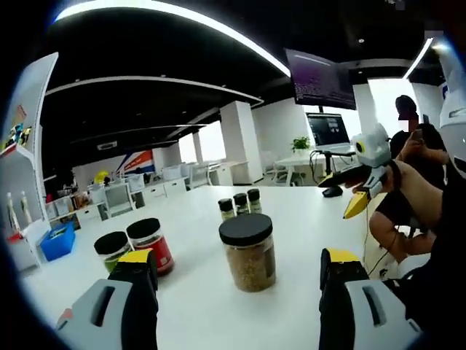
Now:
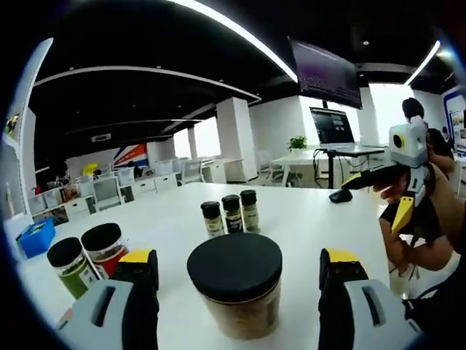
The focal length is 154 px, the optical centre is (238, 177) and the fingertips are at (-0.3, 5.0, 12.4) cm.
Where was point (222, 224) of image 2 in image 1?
[234, 215]
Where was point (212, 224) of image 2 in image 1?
[227, 215]
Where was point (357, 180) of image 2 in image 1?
[329, 180]
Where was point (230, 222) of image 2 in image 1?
[240, 214]
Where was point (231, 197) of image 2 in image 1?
[240, 195]
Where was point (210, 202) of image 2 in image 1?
[225, 199]
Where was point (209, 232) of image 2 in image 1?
[224, 220]
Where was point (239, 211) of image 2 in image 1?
[246, 205]
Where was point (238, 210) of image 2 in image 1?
[246, 204]
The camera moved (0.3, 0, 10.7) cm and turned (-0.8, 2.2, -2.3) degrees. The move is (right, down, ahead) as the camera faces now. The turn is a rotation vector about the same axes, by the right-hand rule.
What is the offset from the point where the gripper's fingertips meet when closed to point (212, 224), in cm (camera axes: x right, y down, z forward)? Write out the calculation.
Same point in image 1: (227, 215)
Lens distortion: small
Corrected for the turn = (227, 215) rotated by (0.8, -2.2, 2.3) degrees = (220, 212)
Shift in y = 212 − 224 = -12 px
Pixels from centre = 212 − 177 = 35 px
Depth = (focal length × move down − pixels from centre × move ahead) ÷ shift = (154 × 0 − 35 × 10.7) ÷ (-12) = (0 − 374.5) ÷ (-12) = -374.5 ÷ (-12) = 31.2 cm
Right of the camera ≈ -5.4 cm
Down from the camera ≈ 9.8 cm
Offset = (right, down, depth) − fingertips = (-5.4, 9.8, 31.2) − (-0.3, 5.0, 12.4) = (-5.1, 4.8, 18.8) cm
Between the fingers? no
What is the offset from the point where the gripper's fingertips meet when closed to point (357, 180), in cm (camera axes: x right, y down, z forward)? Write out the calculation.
Same point in image 1: (329, 180)
Lens distortion: too large to triangulate
Estimated depth ≈ 23.3 cm
Right of the camera ≈ 22.9 cm
Down from the camera ≈ 0.5 cm
Offset = (right, down, depth) − fingertips = (22.9, 0.5, 23.3) − (-0.3, 5.0, 12.4) = (23.2, -4.5, 10.9) cm
Between the fingers? no
